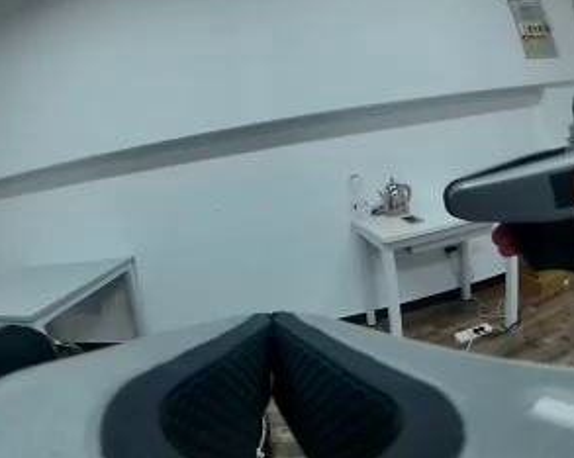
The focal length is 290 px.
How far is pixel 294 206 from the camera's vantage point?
1.981m

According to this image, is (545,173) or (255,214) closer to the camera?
(545,173)

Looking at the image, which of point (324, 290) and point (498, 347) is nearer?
point (498, 347)

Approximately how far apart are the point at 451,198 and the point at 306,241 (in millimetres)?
1860

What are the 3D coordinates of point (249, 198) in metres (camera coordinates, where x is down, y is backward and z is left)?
(-0.201, -1.960, 0.249)

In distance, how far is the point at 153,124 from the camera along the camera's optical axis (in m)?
1.695

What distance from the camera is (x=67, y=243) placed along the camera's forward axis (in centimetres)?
197.2

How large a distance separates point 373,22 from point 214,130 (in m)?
1.289

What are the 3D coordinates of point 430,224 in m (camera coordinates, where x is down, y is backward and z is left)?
(-0.010, -1.508, -0.759)

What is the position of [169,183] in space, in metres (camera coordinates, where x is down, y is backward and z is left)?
(-0.302, -1.919, 0.808)

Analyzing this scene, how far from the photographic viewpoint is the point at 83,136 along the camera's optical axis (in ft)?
5.524

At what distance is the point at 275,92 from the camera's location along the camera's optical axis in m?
1.696

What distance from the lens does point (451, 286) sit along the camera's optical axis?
2138mm

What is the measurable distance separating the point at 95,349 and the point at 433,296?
2.681 meters

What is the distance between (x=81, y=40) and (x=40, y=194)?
4.068 ft

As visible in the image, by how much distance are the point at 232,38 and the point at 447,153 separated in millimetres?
1712

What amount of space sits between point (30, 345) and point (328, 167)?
1.788m

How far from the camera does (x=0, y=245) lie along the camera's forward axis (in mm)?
1951

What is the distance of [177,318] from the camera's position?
2.103 metres

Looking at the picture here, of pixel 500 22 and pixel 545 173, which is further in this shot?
pixel 500 22

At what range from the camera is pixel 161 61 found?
1.617 m
